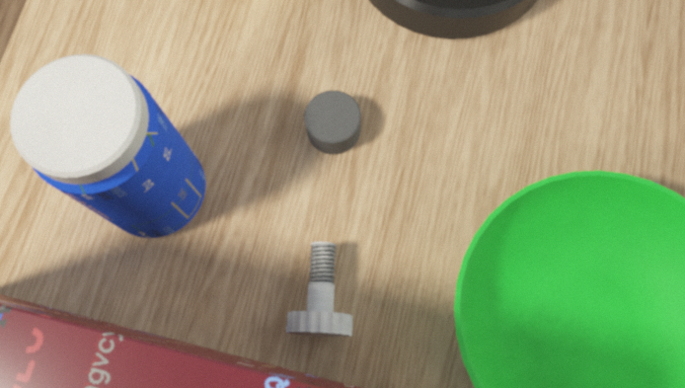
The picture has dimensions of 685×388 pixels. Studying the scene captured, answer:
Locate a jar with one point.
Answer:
(108, 145)

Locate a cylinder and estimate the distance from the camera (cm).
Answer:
[333, 121], 40.8 cm

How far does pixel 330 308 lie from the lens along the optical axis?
0.377m

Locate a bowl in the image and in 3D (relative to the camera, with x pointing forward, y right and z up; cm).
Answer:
[605,311], at (39.3, 15.8, -7.0)

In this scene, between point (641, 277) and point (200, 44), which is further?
point (200, 44)

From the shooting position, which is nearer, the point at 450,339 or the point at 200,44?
the point at 450,339

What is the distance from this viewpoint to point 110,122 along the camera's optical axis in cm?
29.7

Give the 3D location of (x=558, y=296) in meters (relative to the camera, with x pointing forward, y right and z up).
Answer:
(0.396, 0.130, -0.062)

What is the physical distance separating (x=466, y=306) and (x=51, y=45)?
33.2 centimetres

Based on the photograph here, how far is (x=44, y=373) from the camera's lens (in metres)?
0.199

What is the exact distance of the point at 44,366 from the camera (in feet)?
0.655

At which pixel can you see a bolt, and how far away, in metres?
(320, 299), 0.375 metres

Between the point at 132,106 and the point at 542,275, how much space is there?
257 mm

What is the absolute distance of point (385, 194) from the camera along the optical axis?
41.9 centimetres

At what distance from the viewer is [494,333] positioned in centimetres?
38.4

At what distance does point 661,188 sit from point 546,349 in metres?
0.113

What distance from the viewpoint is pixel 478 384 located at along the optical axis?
34.2 centimetres

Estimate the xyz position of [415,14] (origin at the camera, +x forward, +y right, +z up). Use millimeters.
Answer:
(425, 47, 117)

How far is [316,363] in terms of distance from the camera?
39.2 centimetres

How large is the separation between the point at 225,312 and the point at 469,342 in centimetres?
14.8
